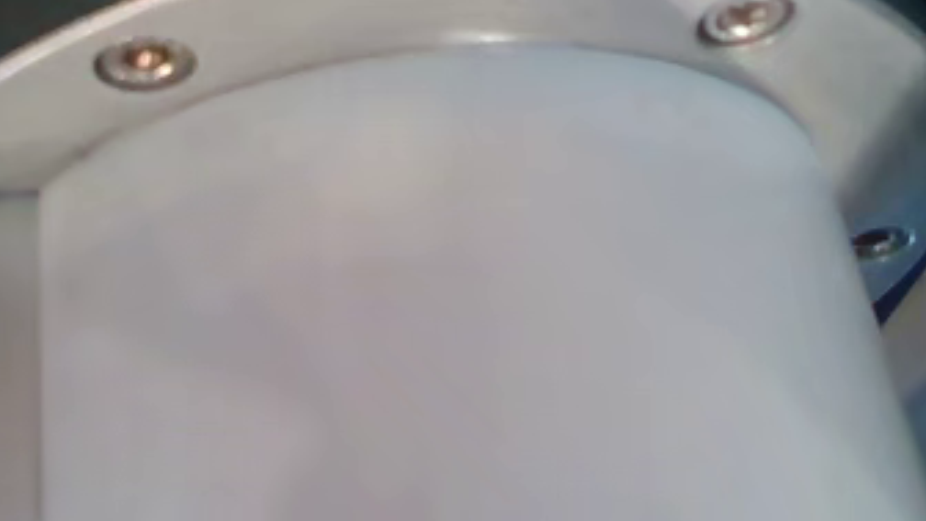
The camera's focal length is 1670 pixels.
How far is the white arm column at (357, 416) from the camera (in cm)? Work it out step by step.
True size: about 8.1 cm
Edges: (42, 416), (902, 416)
Apparent size = 902 - 42 = 860 px
Depth = focal length * true size / apparent size = 1670 * 8.1 / 860 = 15.7 cm
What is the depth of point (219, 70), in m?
0.150
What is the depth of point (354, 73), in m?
0.150
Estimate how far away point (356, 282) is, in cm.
15.0
